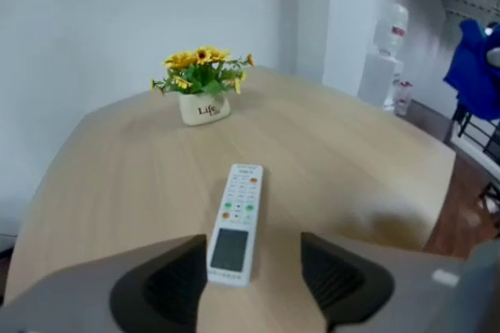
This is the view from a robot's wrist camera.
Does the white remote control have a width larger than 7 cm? nope
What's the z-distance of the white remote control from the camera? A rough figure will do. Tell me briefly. The z-distance from the camera to the white remote control is 17 cm.
